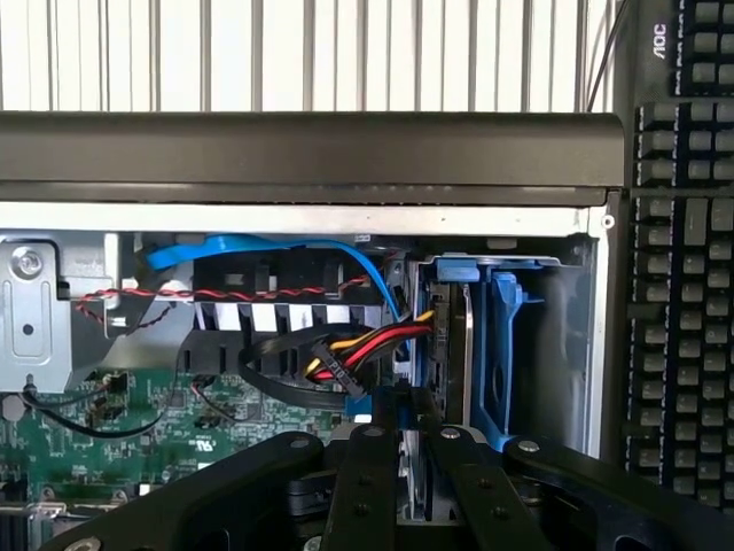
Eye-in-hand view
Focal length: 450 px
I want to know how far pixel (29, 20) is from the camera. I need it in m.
About 0.345 m

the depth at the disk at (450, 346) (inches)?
About 7.6 in

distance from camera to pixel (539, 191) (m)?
About 0.169 m

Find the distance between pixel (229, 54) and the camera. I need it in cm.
About 34.5 cm

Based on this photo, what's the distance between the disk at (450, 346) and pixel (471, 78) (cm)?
About 23.8 cm

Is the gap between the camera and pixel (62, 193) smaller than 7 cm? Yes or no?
No

